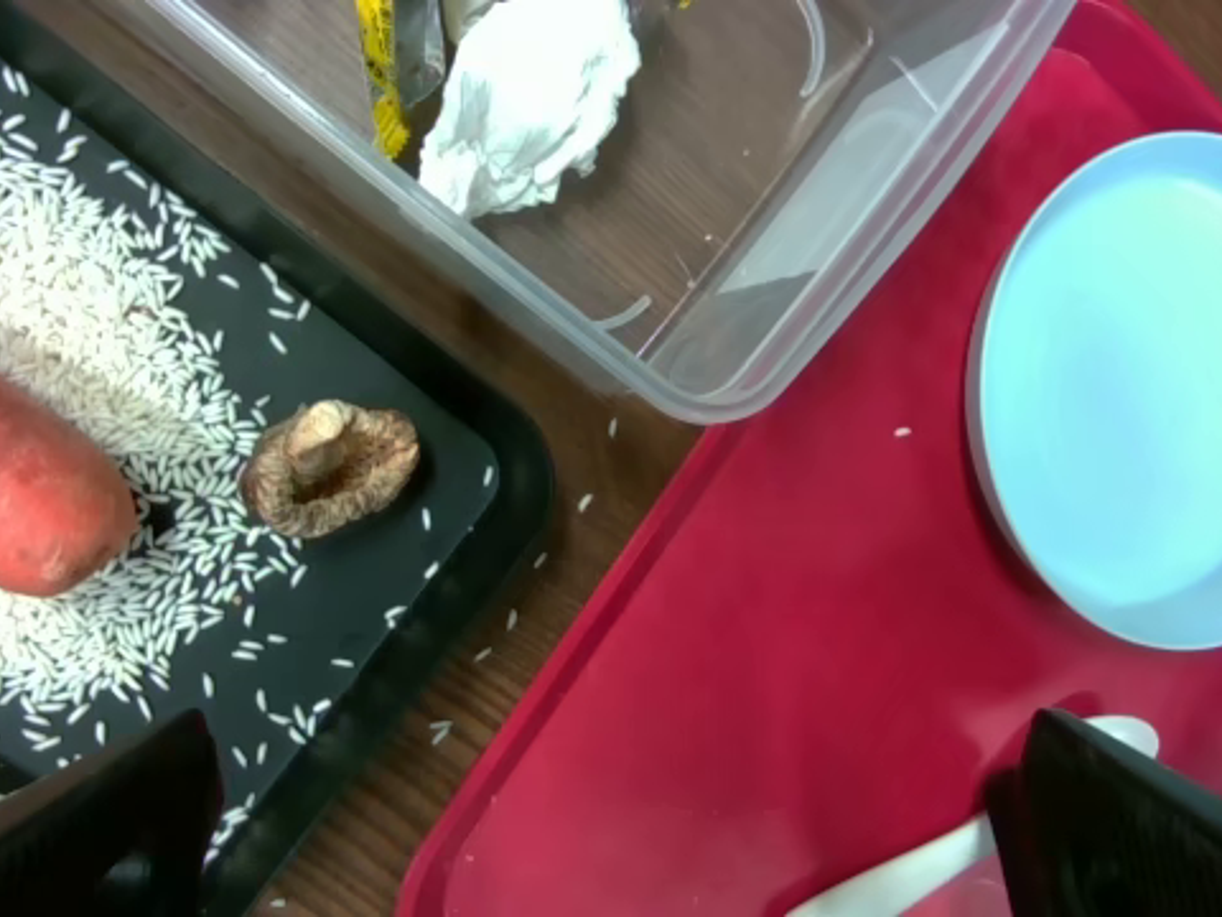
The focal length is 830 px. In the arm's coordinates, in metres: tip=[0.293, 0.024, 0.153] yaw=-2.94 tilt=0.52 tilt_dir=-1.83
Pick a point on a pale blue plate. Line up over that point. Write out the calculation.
Pale blue plate: at (1179, 398)
Where the gripper would land: (492, 574)
Offset right in the picture ~ 0.261 m
Offset up in the picture ~ 0.060 m
Picture right, in the arm's axes = (cos(yaw), sin(yaw)) = (cos(-2.94), sin(-2.94)) = (-0.980, -0.200)
Picture up, in the arm's axes = (-sin(yaw), cos(yaw)) = (0.200, -0.980)
Move = offset right * picture right + offset up * picture up = 0.261 * (-0.980, -0.200) + 0.060 * (0.200, -0.980) = (-0.244, -0.111) m
Goal = tip + move = (0.293, 0.024) + (-0.244, -0.111) = (0.049, -0.087) m
Length of the move = sqrt((-0.244)**2 + (-0.111)**2) = 0.268 m
Lined up to begin with (within 0.02 m)? 0.268 >= 0.02, so no
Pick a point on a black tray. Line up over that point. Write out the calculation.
Black tray: at (365, 360)
Where the gripper would land: (492, 574)
Offset right in the picture ~ -0.037 m
Offset up in the picture ~ 0.063 m
Picture right, in the arm's axes = (cos(yaw), sin(yaw)) = (cos(-2.94), sin(-2.94)) = (-0.980, -0.200)
Picture up, in the arm's axes = (-sin(yaw), cos(yaw)) = (0.200, -0.980)
Move = offset right * picture right + offset up * picture up = -0.037 * (-0.980, -0.200) + 0.063 * (0.200, -0.980) = (0.049, -0.054) m
Goal = tip + move = (0.293, 0.024) + (0.049, -0.054) = (0.342, -0.030) m
Length of the move = sqrt(0.049**2 + (-0.054)**2) = 0.073 m
Lined up to begin with (within 0.02 m)? 0.073 >= 0.02, so no
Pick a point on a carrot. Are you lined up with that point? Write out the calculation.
Carrot: at (16, 492)
Where the gripper would land: (492, 574)
Offset right in the picture ~ -0.111 m
Offset up in the picture ~ 0.026 m
Picture right, in the arm's axes = (cos(yaw), sin(yaw)) = (cos(-2.94), sin(-2.94)) = (-0.980, -0.200)
Picture up, in the arm's axes = (-sin(yaw), cos(yaw)) = (0.200, -0.980)
Move = offset right * picture right + offset up * picture up = -0.111 * (-0.980, -0.200) + 0.026 * (0.200, -0.980) = (0.114, -0.003) m
Goal = tip + move = (0.293, 0.024) + (0.114, -0.003) = (0.407, 0.021) m
Length of the move = sqrt(0.114**2 + (-0.003)**2) = 0.114 m
Lined up (within 0.02 m)? 0.114 >= 0.02, so no
